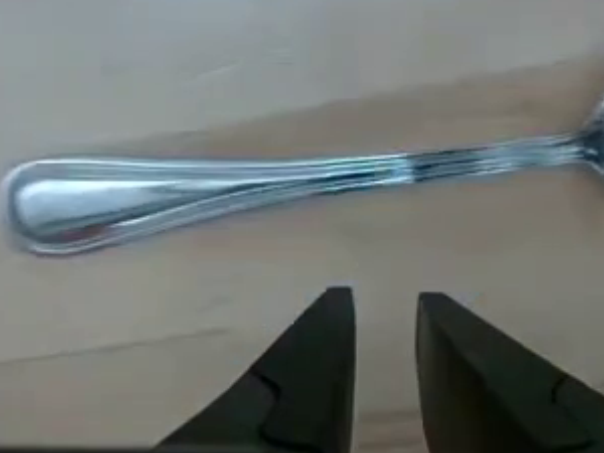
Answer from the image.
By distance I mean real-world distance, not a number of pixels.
**How far is it from the point at (421,31) over to the point at (480,423)? Tell me briefly.**
The distance is about 0.080 m.

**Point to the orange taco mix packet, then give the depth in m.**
I don't see any orange taco mix packet in this image.

**Point to a metal spoon, then give the depth in m.**
(490,162), 0.129 m

**need distance the point at (190,230) to the point at (111,3)
Tell me briefly.**
That's roughly 0.049 m.

